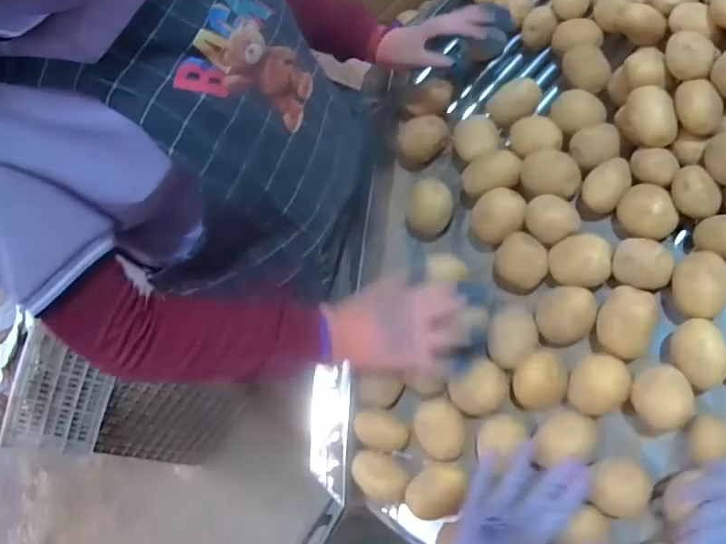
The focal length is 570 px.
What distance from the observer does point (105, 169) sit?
44.2 cm

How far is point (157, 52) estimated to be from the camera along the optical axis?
1.468 ft

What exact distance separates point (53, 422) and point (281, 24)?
1.09 metres

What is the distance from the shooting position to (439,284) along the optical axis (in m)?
0.60

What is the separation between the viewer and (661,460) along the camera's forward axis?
48.0 centimetres

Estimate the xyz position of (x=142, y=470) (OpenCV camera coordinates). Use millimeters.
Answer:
(-864, 675, 1902)

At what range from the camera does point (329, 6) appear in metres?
0.66

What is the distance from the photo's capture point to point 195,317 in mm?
514

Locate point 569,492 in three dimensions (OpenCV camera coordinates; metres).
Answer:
(0.187, 0.207, 0.471)

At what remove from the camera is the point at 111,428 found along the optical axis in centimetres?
141.3

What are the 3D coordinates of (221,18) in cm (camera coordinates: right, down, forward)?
(-14.7, -23.7, 48.6)

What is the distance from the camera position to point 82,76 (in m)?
0.41

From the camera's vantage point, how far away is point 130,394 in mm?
1385
